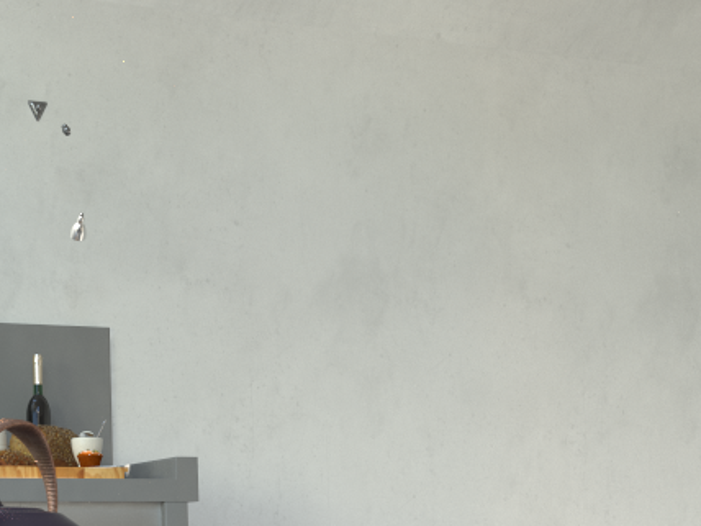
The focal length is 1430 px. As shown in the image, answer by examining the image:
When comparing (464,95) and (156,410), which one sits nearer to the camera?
(156,410)

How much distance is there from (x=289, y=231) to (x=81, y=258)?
2.03ft

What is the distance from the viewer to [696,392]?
15.2ft

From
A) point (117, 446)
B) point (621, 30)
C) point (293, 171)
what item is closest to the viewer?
point (117, 446)

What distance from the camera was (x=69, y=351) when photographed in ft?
12.0

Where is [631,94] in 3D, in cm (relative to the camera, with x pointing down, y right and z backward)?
(-50, 84, -472)

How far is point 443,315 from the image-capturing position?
425 centimetres

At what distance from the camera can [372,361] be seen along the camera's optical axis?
4.11 meters

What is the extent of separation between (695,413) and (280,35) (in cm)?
171

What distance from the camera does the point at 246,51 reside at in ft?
13.4

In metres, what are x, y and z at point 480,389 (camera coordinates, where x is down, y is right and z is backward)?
(0.37, 0.37, -4.27)

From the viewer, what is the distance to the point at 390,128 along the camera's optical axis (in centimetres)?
428

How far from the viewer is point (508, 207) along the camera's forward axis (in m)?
4.43

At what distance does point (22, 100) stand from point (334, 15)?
38.1 inches

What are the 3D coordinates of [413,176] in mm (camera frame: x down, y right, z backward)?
(-243, 175, -4287)

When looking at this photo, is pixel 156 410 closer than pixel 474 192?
Yes

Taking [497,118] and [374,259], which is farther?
[497,118]

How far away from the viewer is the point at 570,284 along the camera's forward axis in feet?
14.7

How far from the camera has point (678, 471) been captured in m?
4.55

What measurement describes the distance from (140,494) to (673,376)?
6.83ft

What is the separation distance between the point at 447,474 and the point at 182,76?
1.34 meters

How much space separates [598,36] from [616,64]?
0.43 ft

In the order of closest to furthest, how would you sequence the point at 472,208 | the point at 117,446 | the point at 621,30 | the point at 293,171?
the point at 117,446 < the point at 293,171 < the point at 472,208 < the point at 621,30
